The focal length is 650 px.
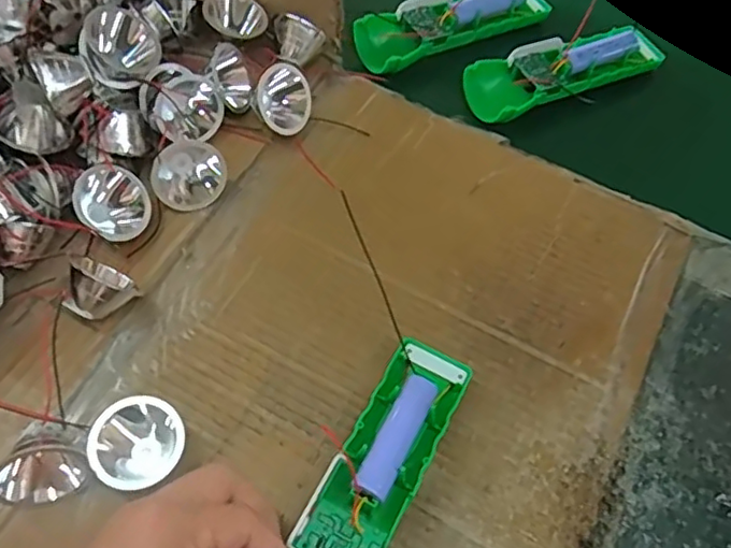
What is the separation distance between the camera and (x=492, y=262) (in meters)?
0.39

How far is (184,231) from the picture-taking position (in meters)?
0.39

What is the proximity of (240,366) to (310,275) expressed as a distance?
0.07 metres

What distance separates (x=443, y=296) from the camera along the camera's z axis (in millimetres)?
384

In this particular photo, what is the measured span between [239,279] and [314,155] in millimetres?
99

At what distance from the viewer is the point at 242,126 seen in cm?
42.3

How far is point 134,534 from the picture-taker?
0.24 meters

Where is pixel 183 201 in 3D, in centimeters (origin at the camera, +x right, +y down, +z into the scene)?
(-10.9, -4.3, 39.1)

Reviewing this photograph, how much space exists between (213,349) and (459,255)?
0.15 m

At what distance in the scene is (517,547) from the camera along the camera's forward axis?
321 millimetres

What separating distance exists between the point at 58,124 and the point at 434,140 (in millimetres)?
226

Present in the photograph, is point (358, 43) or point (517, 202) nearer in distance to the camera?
point (517, 202)

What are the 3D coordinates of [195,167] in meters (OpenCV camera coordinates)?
(-0.104, -0.066, 0.402)

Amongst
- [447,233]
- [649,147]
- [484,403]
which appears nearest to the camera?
[484,403]

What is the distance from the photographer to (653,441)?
0.35 metres

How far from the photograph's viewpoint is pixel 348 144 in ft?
1.41

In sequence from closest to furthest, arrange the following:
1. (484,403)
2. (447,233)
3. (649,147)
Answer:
1. (484,403)
2. (447,233)
3. (649,147)

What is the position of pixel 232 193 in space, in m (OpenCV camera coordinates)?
(-0.082, -0.049, 0.404)

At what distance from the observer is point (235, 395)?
13.80 inches

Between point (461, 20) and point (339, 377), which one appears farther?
point (461, 20)

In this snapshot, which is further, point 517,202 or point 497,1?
point 497,1

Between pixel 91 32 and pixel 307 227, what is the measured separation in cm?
16.1

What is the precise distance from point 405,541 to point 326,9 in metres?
0.32
